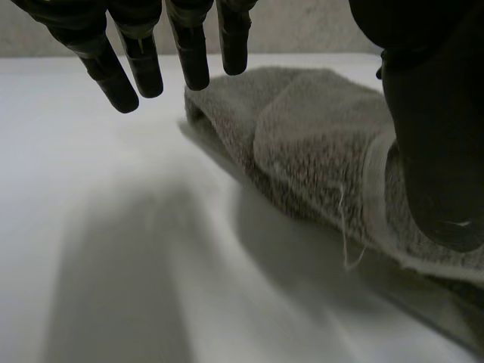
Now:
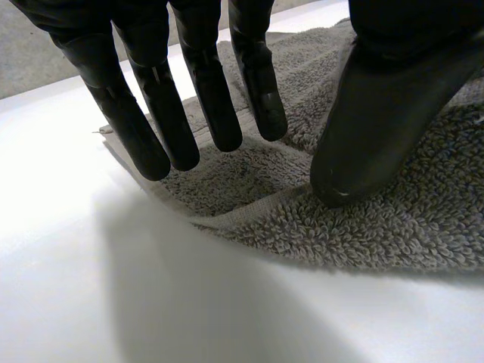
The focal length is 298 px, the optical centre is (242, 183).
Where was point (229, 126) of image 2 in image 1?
moved
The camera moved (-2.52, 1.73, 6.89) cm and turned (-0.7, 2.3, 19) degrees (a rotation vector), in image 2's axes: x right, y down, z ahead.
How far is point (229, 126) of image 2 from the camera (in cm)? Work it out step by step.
Match in image 1: it moved, so can't triangulate
Depth by eye: about 20.7 cm
